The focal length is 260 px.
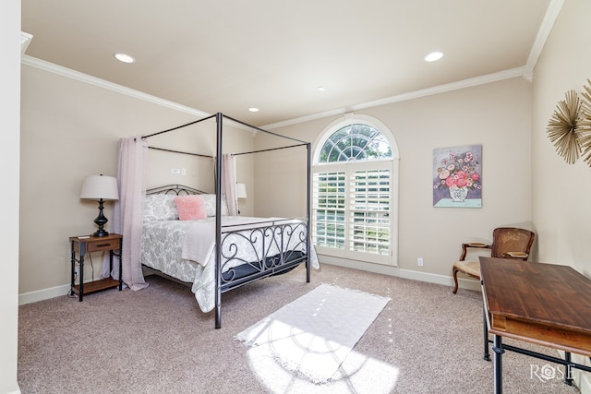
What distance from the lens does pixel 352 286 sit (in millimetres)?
3461

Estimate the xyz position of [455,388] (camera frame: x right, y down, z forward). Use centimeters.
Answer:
(98, 117, 161)

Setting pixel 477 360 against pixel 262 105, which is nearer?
pixel 477 360

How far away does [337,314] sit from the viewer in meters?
2.63

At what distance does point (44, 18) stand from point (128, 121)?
1.54 m

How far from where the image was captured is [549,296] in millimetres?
1131

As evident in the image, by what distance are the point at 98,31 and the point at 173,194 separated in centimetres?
231

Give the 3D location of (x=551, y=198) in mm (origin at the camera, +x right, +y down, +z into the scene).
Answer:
(2184, 16, 2242)

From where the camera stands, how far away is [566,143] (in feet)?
6.15

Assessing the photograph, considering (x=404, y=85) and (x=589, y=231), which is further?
(x=404, y=85)

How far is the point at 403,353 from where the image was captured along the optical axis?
197cm

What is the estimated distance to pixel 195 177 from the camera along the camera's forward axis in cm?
456

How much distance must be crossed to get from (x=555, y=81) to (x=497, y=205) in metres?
1.51

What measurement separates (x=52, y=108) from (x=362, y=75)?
144 inches

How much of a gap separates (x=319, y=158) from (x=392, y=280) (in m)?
2.35

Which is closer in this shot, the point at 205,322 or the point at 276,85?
the point at 205,322

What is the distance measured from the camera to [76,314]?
2.60 m

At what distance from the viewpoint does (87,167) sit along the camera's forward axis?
10.9ft

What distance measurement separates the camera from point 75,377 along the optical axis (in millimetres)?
1701

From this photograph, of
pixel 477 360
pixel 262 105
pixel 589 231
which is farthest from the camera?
pixel 262 105

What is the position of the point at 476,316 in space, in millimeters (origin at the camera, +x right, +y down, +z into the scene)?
(1791, 1176, 2596)

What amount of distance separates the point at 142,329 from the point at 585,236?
130 inches

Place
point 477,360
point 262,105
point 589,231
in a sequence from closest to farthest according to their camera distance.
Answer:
point 589,231
point 477,360
point 262,105
